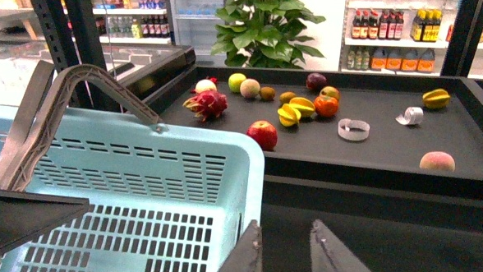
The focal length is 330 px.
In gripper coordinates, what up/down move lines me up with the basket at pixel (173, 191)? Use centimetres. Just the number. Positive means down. 22.0
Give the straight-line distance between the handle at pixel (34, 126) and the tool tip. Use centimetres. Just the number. 23.4
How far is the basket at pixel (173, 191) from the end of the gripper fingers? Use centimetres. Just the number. 40.2
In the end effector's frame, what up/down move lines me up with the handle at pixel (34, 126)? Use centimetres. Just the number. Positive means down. 3.7
